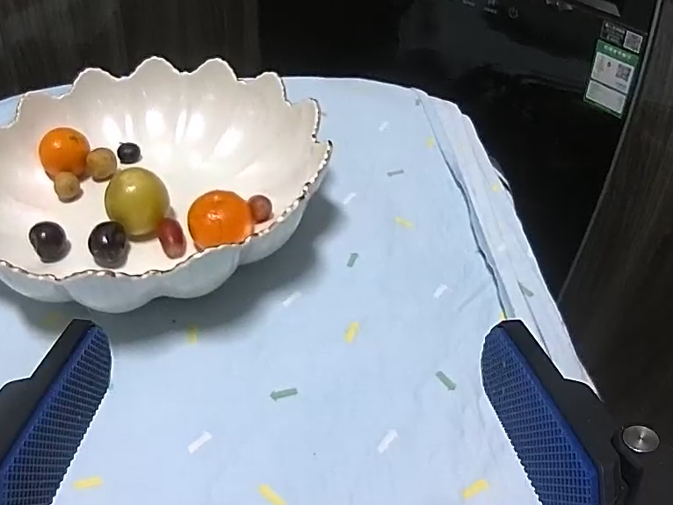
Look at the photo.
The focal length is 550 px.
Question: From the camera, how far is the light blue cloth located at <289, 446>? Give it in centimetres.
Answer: 25.5 centimetres

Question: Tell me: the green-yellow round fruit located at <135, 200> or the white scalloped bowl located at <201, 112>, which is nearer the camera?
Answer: the green-yellow round fruit

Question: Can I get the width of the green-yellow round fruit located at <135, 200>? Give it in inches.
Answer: 1.9 inches

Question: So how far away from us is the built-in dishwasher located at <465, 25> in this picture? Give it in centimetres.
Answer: 55.5 centimetres

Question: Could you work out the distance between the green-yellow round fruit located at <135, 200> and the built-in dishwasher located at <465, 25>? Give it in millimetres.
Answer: 394 millimetres

